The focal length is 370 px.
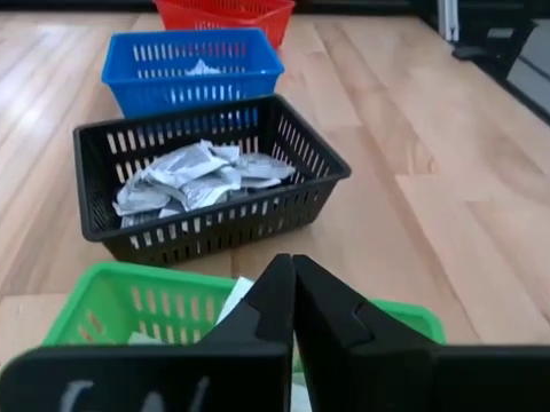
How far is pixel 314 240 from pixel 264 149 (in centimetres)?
10.0

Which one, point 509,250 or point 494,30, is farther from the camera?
point 494,30

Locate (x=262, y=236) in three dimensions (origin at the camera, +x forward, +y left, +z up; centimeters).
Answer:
(25.1, 0.8, -2.1)

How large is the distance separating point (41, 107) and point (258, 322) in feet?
1.292

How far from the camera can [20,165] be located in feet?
0.967

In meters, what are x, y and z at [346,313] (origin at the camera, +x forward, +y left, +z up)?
(0.070, -0.013, -0.020)

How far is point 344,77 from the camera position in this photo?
1.481 feet

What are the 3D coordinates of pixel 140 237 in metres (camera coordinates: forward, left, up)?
(0.195, 0.072, -0.017)

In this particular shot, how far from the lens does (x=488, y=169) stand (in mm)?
334

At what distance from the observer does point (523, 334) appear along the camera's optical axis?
8.57 inches

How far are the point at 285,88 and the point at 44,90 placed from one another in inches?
10.27

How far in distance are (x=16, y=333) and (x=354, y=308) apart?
0.668ft

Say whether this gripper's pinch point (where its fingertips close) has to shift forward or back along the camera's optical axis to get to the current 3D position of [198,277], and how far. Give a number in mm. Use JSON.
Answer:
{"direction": "forward", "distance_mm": 53}

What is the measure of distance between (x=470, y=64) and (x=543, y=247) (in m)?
0.331

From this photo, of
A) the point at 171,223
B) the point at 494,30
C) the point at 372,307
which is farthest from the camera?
the point at 494,30

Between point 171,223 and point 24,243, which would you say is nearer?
point 171,223

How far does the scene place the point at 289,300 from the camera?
0.247 ft

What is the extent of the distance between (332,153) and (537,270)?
6.32 inches

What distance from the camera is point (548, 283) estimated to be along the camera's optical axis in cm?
24.7

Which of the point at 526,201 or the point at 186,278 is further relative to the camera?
the point at 526,201

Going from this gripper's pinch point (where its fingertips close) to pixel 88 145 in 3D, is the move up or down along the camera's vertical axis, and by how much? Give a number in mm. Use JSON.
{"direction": "up", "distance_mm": 62}

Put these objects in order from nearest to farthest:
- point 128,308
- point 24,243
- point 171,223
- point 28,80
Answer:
point 128,308 < point 171,223 < point 24,243 < point 28,80

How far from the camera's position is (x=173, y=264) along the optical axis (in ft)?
0.763

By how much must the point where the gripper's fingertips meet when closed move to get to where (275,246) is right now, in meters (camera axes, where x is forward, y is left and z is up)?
(0.141, 0.006, -0.007)

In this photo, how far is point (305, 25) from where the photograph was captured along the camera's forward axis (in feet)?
1.902

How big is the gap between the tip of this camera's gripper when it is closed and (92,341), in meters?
0.104

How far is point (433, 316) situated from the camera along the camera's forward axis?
15.5 centimetres
